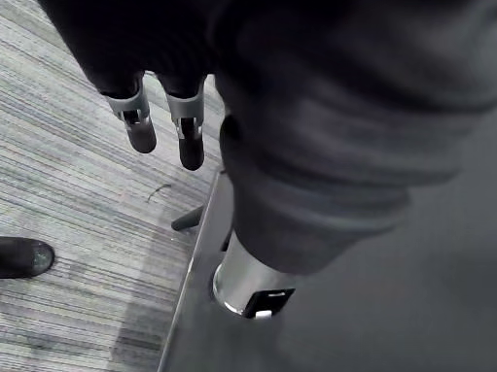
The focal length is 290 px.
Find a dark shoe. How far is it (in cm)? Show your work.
Location: (18, 256)
Opposite edges: (19, 237), (19, 278)
Span in pixels = 278 - 237 = 41 px
Physical span ≈ 6.5 cm
Distance from the camera = focal length * physical span / span in pixels = 290 * 6.5 / 41 = 46.0 cm
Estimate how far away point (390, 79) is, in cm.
4.8
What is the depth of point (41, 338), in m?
0.497
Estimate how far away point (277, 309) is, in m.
0.129
